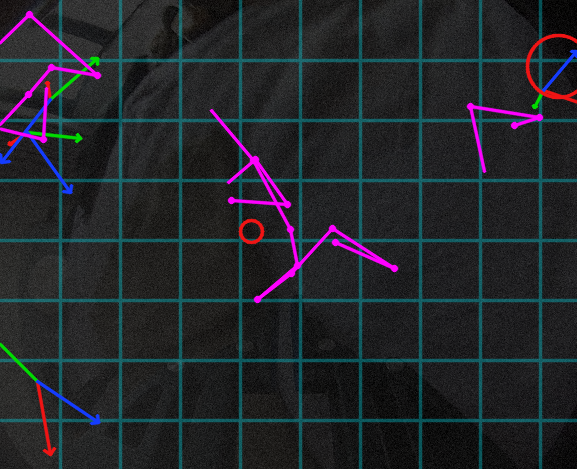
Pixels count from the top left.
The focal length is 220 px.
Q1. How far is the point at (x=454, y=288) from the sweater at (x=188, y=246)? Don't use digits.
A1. Eight inches

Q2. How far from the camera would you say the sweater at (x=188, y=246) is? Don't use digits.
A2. Seven inches

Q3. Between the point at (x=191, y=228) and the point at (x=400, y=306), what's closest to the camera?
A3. The point at (x=400, y=306)

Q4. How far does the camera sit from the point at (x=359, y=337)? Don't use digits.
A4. Four inches

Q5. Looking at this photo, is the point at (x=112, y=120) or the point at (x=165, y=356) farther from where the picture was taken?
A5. The point at (x=112, y=120)

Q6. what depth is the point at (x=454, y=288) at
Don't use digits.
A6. Three inches

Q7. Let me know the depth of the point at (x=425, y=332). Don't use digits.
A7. Four inches

